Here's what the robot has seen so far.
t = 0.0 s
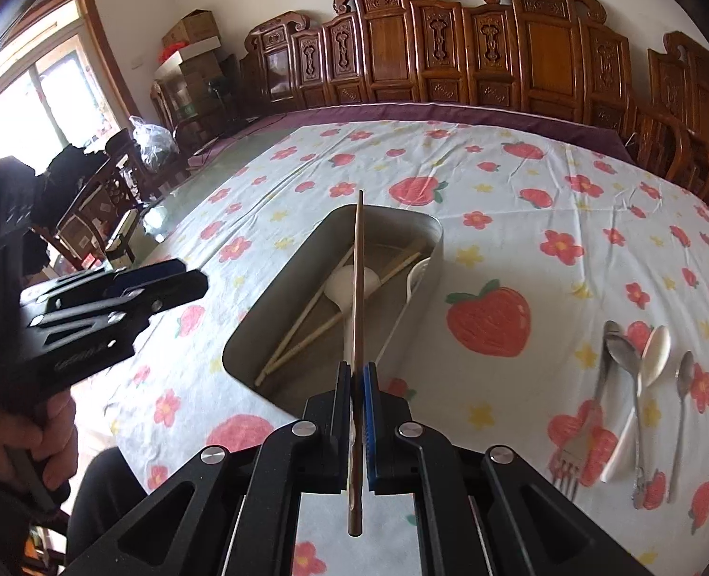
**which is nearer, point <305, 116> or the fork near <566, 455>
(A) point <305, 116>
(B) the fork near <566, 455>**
B

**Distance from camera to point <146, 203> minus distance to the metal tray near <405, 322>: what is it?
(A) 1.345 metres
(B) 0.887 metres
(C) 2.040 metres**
B

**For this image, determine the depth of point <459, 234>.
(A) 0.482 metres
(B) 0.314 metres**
B

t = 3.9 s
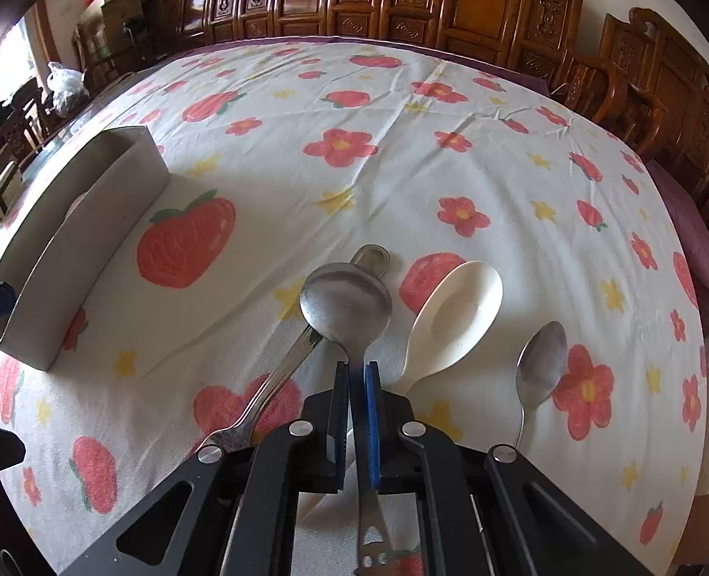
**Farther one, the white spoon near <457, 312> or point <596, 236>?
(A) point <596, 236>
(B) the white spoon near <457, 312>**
A

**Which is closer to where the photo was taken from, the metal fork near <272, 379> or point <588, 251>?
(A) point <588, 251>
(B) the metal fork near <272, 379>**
B

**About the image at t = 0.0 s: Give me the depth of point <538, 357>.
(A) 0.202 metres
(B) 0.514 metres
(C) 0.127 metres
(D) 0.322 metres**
A

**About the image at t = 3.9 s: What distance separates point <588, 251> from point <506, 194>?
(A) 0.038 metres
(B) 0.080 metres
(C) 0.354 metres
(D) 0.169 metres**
B

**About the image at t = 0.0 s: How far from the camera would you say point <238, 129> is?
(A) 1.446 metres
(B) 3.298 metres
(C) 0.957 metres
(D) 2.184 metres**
A

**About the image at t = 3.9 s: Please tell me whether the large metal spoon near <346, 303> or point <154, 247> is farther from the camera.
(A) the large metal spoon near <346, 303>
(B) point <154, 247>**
B

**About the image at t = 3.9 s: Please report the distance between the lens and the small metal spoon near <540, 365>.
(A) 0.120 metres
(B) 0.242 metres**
A

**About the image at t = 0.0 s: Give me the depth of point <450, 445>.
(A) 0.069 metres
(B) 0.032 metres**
A

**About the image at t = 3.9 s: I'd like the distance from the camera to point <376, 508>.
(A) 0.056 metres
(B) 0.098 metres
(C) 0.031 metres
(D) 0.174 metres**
B

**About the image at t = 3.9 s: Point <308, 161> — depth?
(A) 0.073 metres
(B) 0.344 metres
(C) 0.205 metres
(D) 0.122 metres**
C

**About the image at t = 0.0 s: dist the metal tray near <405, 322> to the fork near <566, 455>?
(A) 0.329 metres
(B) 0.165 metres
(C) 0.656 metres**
B

